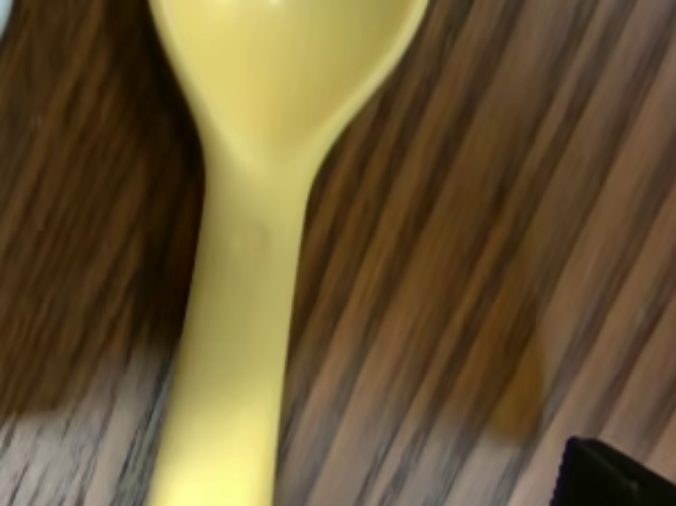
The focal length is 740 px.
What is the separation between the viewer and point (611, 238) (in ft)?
0.339

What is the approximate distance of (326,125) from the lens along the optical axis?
0.085 metres

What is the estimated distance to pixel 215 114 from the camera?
0.270 feet

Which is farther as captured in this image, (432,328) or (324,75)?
(432,328)

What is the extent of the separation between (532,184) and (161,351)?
55mm

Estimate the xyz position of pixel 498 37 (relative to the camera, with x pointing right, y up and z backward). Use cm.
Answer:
(2.0, 2.7, -9.4)

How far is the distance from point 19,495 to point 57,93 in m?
0.060

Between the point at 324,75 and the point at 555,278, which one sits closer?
the point at 324,75

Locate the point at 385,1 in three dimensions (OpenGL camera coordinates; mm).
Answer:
(5, 28, -82)

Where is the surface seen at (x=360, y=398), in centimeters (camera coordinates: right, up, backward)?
(0.3, -2.0, -10.7)

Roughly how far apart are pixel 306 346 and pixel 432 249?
2.2 centimetres

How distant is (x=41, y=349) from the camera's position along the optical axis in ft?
0.327

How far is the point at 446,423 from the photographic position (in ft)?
0.359

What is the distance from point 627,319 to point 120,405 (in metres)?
0.072

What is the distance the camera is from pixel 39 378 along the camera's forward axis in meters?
0.101

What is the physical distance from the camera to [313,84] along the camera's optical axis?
3.27 inches

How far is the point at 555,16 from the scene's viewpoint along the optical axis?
0.094 metres

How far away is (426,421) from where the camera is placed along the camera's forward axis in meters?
0.109

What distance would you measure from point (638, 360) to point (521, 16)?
51 mm
